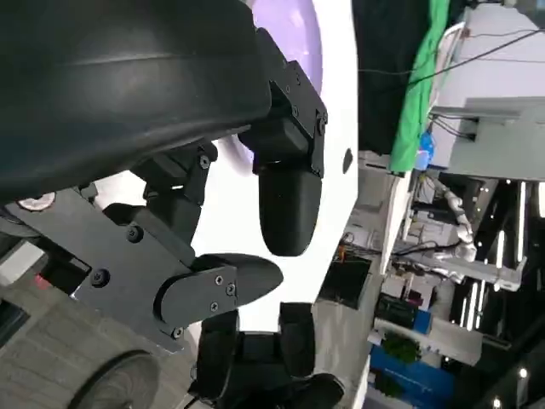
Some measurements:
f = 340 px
> Which one's nearer, the spot at pixel (435, 204) or the spot at pixel (370, 164)?
The spot at pixel (370, 164).
> please estimate depth for the spot at pixel (466, 230)
2.04 m.
> How much is the distance from the spot at pixel (470, 290) to the spot at pixel (466, 230)?
3.25 m.
> I want to know how far the spot at pixel (503, 250) is from the camera.
4.37 m.
> Figure out whether the spot at pixel (470, 290) or the spot at pixel (392, 57) is nearer the camera.
The spot at pixel (392, 57).
